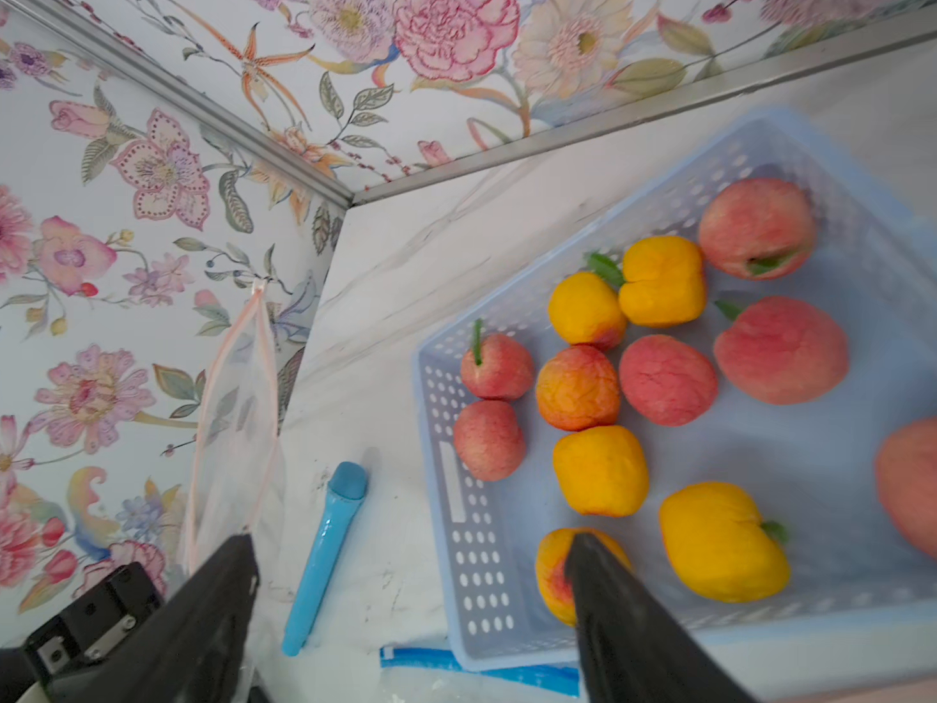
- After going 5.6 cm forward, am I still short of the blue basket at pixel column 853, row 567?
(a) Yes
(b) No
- (a)
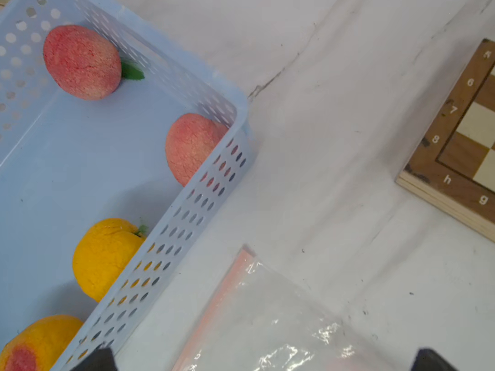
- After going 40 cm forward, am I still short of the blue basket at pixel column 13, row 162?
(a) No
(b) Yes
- (a)
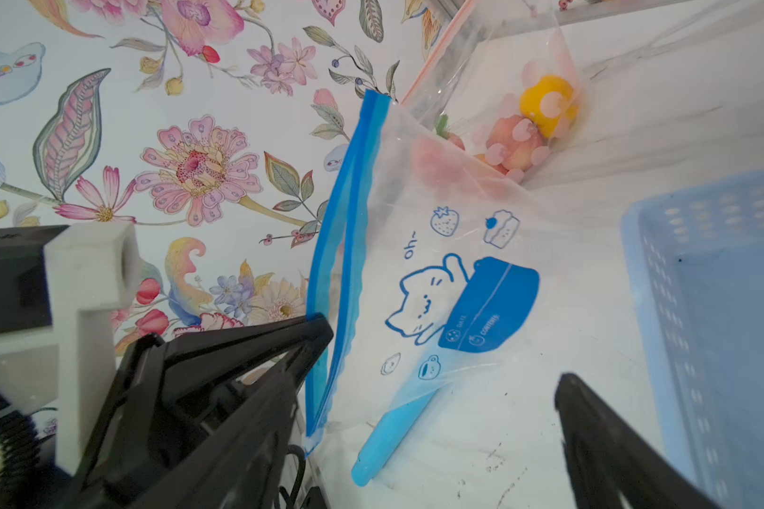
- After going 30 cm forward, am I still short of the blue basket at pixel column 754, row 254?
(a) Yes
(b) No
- (b)
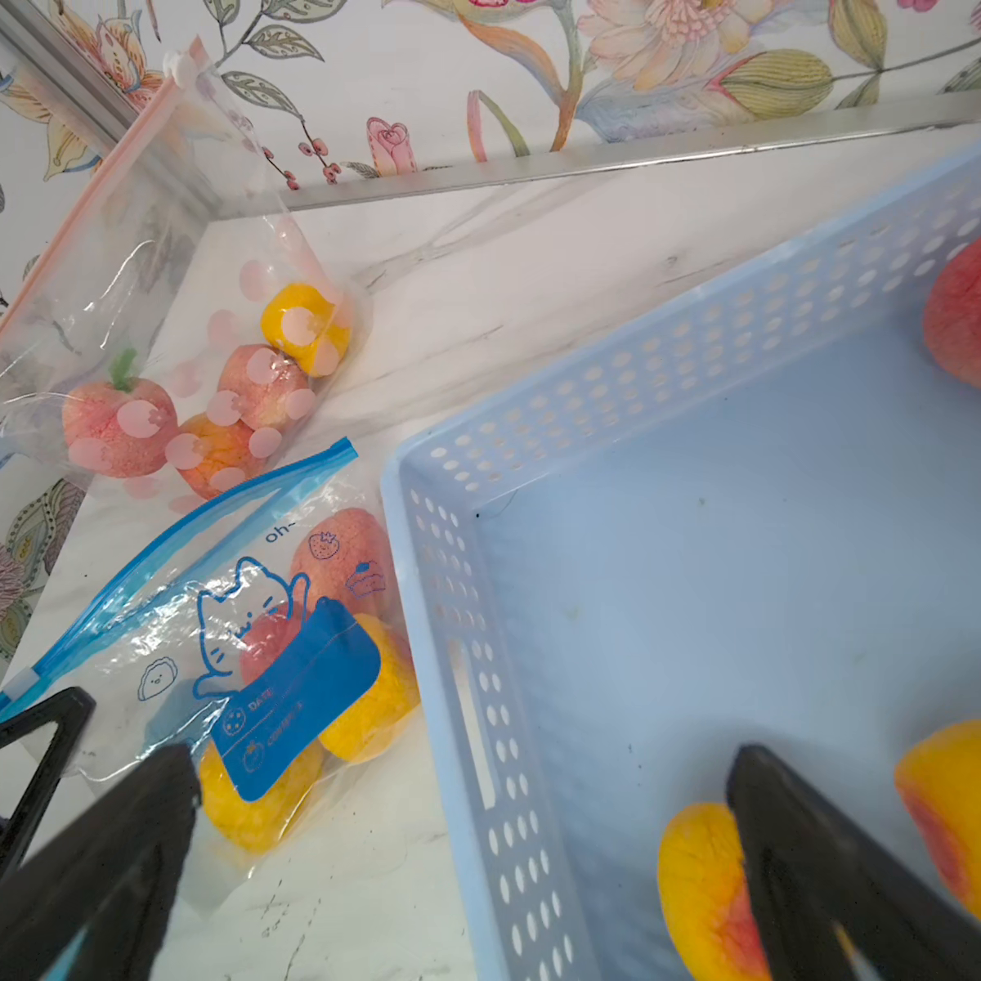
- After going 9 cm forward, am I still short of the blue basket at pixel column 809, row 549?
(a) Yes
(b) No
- (a)
